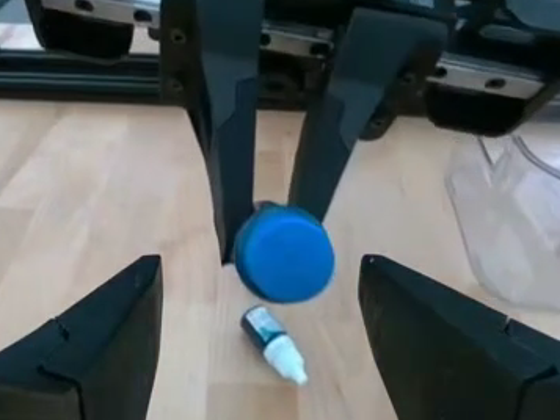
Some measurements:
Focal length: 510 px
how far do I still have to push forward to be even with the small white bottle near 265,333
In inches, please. 5.5 in
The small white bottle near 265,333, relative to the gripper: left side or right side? right
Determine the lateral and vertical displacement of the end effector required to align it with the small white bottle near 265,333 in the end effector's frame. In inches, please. right 0.7 in / down 4.7 in
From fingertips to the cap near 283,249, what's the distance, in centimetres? 1.4 cm
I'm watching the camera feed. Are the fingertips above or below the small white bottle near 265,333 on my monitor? above
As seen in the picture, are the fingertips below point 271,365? no
